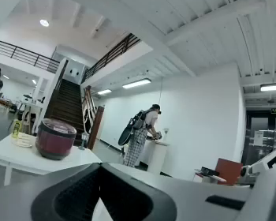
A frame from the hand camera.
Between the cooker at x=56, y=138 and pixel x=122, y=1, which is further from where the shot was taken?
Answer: Pixel x=122, y=1.
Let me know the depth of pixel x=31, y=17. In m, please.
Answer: About 4.05 m.
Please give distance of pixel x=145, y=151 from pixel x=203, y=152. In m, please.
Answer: About 1.51 m.
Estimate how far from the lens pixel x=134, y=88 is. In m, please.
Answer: About 4.56 m.
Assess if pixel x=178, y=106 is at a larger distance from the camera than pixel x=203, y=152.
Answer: Yes.
